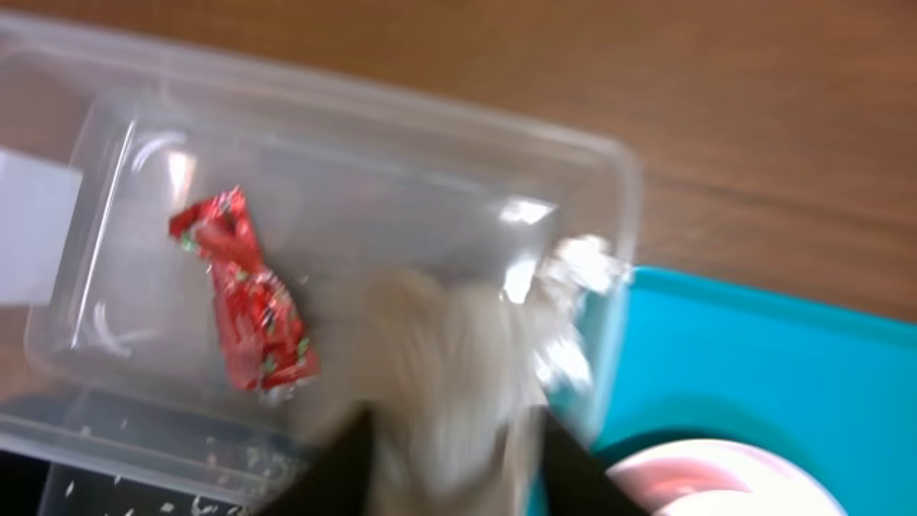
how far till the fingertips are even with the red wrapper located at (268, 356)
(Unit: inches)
5.6 inches
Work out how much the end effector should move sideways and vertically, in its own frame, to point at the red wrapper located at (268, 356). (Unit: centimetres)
left 10.8 centimetres, then down 9.3 centimetres
